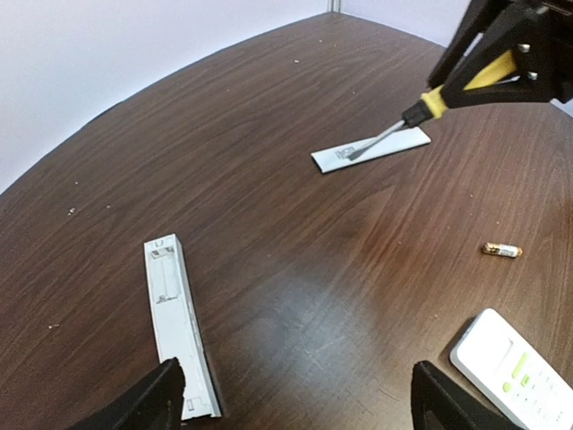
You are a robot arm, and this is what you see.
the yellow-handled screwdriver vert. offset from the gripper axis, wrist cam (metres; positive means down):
-0.084
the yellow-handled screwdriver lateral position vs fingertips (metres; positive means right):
+0.085
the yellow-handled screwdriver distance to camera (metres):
0.170
